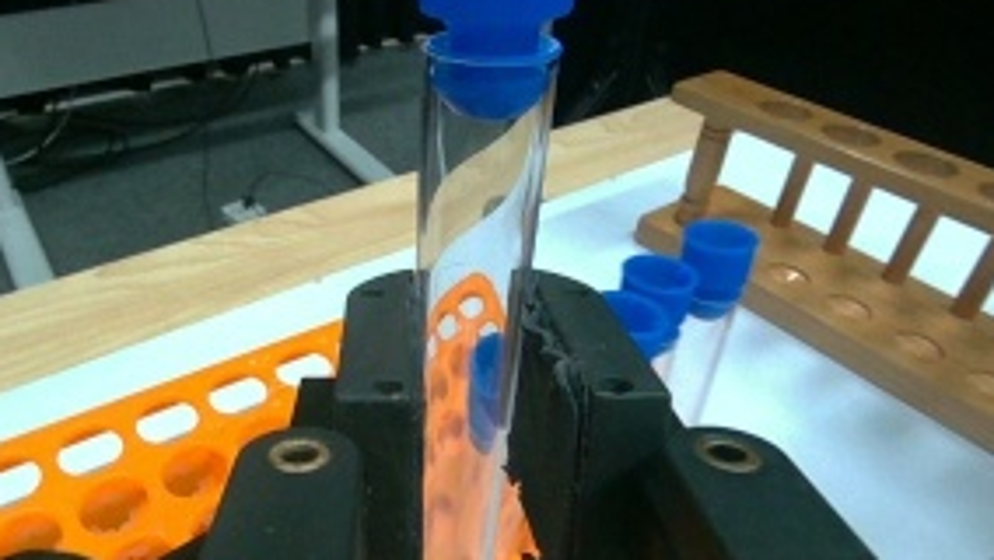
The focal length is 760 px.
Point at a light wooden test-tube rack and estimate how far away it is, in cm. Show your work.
Position in the image: (981, 372)
Opposite edges: (867, 376), (989, 168)
Size in the image = √((989 - 867)² + (376 - 168)²) = 241 px
Physical size ≈ 9.0 cm
Distance = focal length · physical size / size in the image = 760 · 9.0 / 241 = 28.4 cm
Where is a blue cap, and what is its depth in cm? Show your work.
Position in the image: (722, 243)
Opposite edges: (721, 222), (721, 316)
Size in the image = 316 - 222 = 94 px
Physical size ≈ 2.2 cm
Distance = focal length · physical size / size in the image = 760 · 2.2 / 94 = 17.8 cm
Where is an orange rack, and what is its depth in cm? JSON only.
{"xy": [99, 488], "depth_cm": 20.3}
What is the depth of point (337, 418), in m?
0.076
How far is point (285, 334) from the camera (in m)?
0.331
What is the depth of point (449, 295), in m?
0.078
